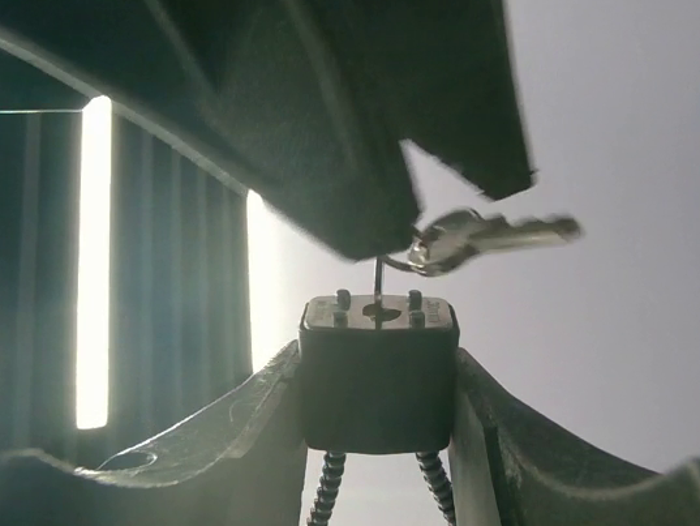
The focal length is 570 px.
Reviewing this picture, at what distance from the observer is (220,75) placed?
82 millimetres

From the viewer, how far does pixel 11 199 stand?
187.0 cm

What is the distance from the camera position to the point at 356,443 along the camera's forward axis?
11.7cm

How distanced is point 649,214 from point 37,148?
193.9cm

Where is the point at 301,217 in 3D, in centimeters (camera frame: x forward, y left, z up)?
(8.3, 0.7, 0.7)

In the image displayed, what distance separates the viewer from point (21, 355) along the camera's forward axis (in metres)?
1.827

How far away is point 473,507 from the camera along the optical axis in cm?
8.9

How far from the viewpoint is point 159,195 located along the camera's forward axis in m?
2.360

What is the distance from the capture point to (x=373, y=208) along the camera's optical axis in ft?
0.252

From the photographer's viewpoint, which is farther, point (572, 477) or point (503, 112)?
point (503, 112)

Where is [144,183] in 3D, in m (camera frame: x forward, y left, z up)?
(2.298, 0.810, 0.313)

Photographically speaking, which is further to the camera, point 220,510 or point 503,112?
point 503,112

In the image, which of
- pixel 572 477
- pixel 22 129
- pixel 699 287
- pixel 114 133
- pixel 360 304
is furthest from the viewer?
pixel 114 133

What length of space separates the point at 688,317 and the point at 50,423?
6.225 feet

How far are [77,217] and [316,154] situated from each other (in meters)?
2.173

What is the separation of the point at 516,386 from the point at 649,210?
271mm

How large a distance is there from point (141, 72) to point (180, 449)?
5.6cm

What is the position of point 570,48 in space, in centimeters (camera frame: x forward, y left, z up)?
(74.1, -29.4, 28.5)

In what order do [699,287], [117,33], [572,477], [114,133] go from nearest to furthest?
[572,477], [117,33], [699,287], [114,133]

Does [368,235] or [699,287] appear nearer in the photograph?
[368,235]

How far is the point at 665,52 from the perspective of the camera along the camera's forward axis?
0.683m

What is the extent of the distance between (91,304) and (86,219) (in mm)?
300

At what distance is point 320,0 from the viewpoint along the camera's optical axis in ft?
0.233
